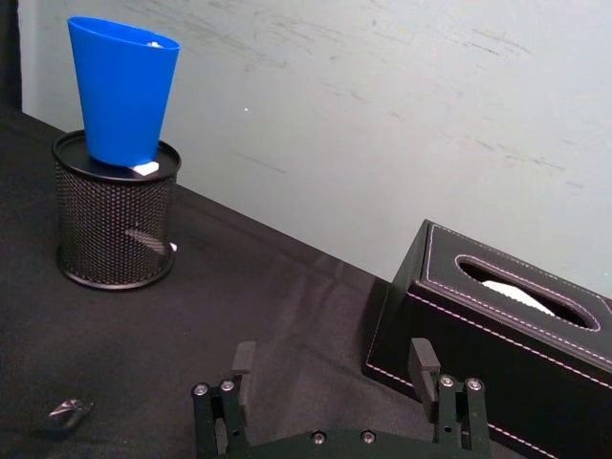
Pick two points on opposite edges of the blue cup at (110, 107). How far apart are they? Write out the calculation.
True size ≈ 9.5 cm
Opposite edges: (100, 161), (126, 24)
Size in the image = sqrt((126 - 100)^2 + (161 - 24)^2) = 139 px
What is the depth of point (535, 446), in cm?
27.3
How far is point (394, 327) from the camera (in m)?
0.28
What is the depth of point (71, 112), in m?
0.85
